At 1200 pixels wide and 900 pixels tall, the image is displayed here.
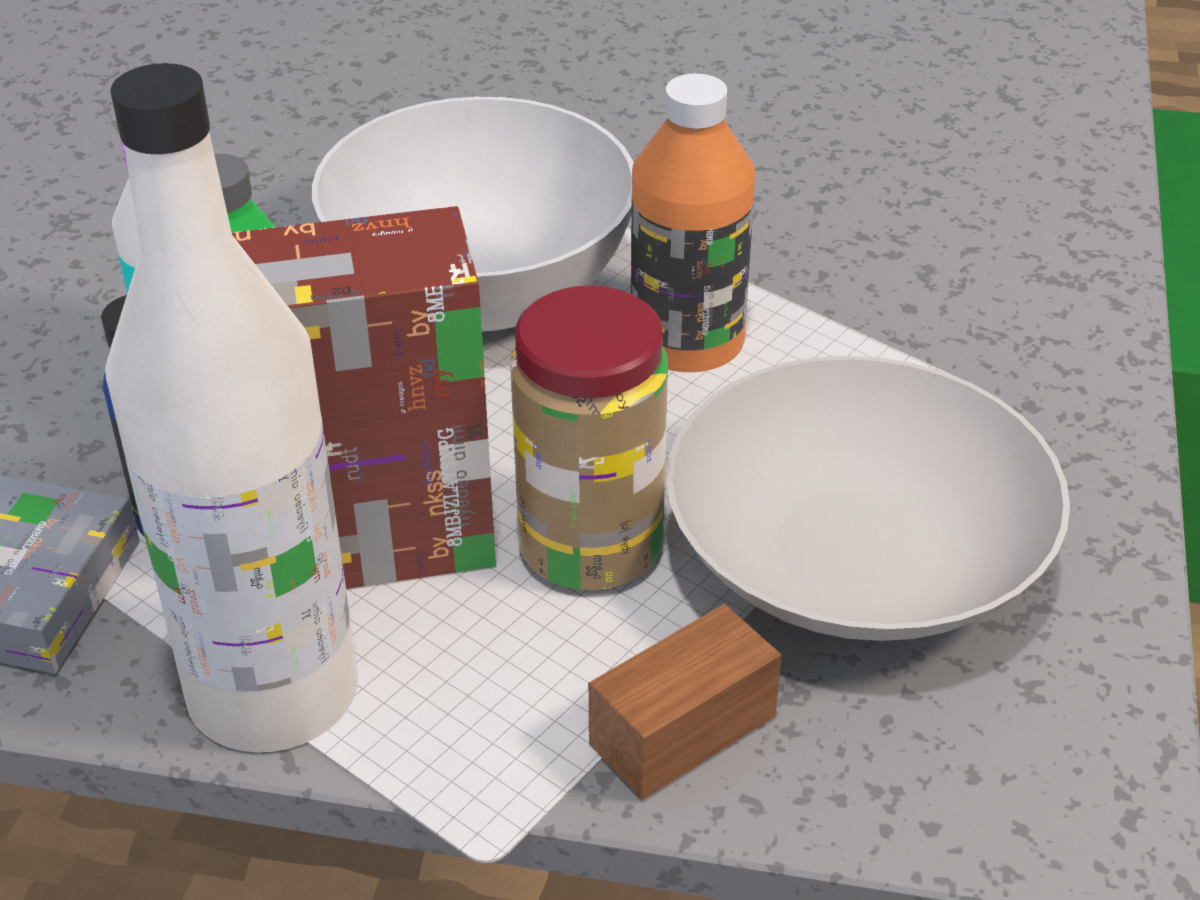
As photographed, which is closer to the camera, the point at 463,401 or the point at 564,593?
the point at 463,401

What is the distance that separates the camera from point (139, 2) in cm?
126.3

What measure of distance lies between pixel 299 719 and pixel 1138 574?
15.58 inches

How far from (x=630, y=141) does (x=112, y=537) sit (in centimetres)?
45.5

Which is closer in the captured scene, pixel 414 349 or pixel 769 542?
pixel 414 349

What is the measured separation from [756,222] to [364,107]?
0.28 metres

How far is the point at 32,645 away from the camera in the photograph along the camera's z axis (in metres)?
0.78

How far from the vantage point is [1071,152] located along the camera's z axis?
1.11 metres

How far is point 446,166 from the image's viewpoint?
1.03m

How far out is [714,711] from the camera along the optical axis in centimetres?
73.4

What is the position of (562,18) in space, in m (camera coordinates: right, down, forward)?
(-0.026, -0.303, 1.243)

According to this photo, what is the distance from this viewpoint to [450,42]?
121.8 cm

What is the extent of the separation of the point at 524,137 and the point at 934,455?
32.0 cm

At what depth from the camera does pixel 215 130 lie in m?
1.13

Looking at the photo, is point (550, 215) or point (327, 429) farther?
point (550, 215)

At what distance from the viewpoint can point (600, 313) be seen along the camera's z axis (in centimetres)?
76.7

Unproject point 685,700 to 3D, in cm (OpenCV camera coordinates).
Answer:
(3.5, 10.3, 72.4)

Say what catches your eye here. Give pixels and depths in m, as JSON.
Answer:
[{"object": "box", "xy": [394, 385], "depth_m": 0.753}, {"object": "bowl", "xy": [499, 185], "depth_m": 1.038}]
